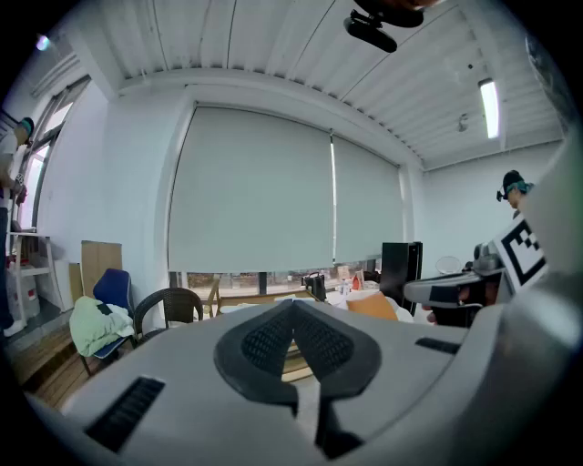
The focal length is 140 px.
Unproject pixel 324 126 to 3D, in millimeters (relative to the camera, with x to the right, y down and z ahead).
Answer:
(473, -1487, 1585)

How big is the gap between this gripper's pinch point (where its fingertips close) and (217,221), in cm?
124.6

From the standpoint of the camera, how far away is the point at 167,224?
0.983 metres

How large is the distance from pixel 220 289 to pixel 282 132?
193.8cm

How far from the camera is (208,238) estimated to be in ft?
3.676

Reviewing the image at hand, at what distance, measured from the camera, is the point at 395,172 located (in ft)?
7.276

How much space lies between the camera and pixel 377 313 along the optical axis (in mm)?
1115

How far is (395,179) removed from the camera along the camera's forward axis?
2.196 meters

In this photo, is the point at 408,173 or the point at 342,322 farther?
the point at 408,173

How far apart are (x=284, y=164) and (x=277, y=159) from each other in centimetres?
9.2

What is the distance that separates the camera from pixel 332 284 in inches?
71.64

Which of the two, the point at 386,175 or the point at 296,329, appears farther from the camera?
the point at 386,175

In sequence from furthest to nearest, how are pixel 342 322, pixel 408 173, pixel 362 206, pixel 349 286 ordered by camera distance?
pixel 408 173
pixel 362 206
pixel 349 286
pixel 342 322

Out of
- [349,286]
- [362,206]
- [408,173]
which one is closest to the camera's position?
[349,286]

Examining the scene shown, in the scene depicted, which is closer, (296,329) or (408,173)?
(296,329)

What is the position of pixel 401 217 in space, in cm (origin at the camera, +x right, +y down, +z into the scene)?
(212.0, -30.0, 221.2)

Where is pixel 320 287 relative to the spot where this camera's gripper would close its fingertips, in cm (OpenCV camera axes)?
(30.6, 51.4, 127.2)

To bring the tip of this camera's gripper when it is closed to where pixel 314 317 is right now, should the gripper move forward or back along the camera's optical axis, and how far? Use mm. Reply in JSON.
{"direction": "back", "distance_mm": 24}

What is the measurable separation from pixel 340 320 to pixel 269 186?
1379mm

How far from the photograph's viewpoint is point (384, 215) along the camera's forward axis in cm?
199.4

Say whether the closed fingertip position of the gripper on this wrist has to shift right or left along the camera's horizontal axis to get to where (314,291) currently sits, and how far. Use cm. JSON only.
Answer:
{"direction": "right", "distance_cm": 24.5}

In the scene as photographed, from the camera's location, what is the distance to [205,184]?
1113 mm

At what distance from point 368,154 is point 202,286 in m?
3.039

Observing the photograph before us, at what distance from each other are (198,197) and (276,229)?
0.795 meters

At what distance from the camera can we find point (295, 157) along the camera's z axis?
56.46 inches

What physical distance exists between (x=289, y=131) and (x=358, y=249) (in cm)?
174.7

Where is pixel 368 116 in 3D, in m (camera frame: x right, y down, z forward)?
(1.202, -1.817, 1.563)
